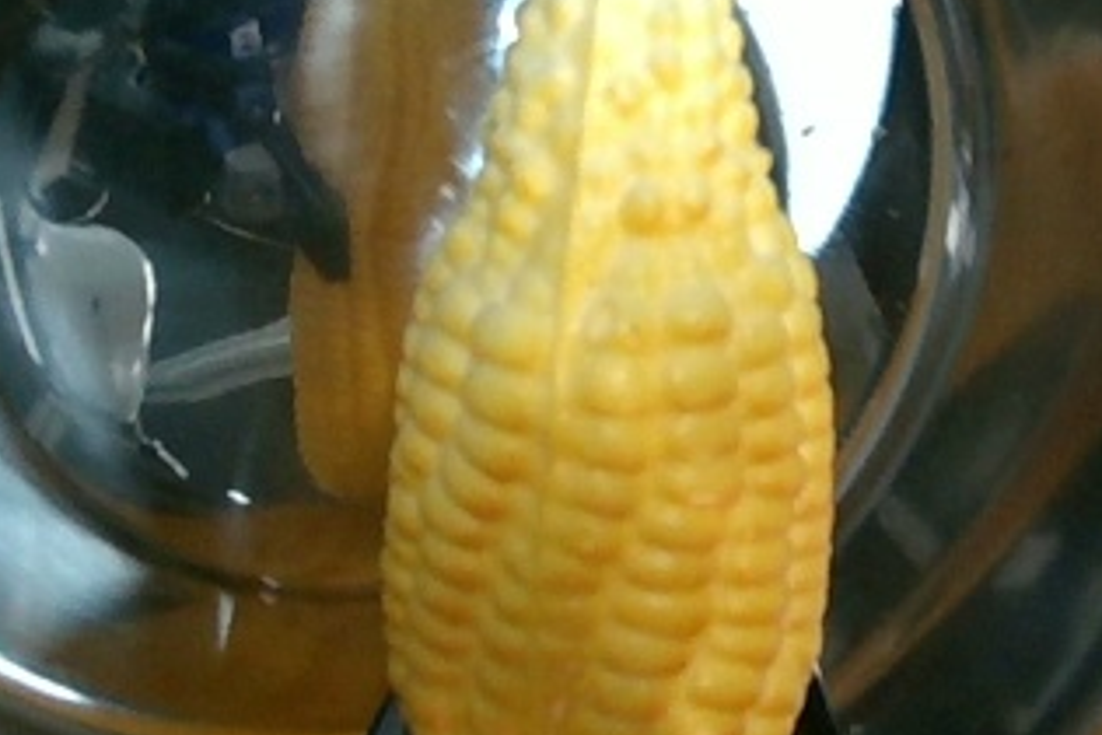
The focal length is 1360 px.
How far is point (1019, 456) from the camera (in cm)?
18.4
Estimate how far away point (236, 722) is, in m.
0.19
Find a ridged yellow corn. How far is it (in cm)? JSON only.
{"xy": [610, 523], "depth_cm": 11.7}
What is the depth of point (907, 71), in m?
0.19
